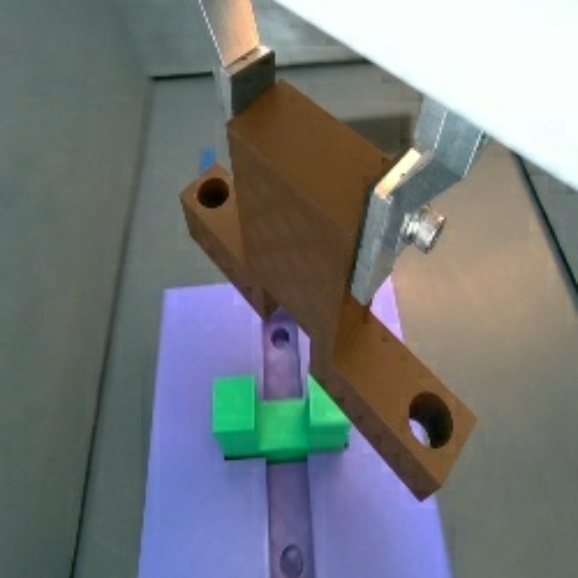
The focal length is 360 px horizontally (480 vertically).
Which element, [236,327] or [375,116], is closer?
[236,327]

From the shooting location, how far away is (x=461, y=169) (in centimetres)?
9.7

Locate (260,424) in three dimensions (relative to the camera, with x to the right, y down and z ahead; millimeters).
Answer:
(-23, 82, 292)

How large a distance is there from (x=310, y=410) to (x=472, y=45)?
22.0 cm

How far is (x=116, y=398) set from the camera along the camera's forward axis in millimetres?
374

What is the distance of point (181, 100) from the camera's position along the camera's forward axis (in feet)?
1.89

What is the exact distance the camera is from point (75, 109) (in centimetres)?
45.2

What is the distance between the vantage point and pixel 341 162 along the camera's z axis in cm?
13.9

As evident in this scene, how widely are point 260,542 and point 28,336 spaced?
25.6 centimetres

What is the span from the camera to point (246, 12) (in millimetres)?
141

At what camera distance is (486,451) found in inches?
13.70

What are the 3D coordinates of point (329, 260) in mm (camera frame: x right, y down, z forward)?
(15, -8, 139)

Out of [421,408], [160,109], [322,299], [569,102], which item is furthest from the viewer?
[160,109]

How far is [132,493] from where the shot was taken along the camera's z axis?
336mm

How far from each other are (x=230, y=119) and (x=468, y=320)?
0.35 metres

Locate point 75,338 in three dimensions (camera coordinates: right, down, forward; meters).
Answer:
(-0.221, 0.039, 0.367)

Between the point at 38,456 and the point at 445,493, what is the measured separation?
36.6 centimetres

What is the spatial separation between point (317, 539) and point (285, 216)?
0.683 ft

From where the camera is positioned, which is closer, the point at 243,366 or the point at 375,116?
the point at 243,366

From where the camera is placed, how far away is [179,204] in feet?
1.59

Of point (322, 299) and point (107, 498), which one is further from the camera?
point (107, 498)

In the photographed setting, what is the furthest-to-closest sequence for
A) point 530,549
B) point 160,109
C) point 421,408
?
point 160,109
point 530,549
point 421,408

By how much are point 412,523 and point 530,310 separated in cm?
25.1
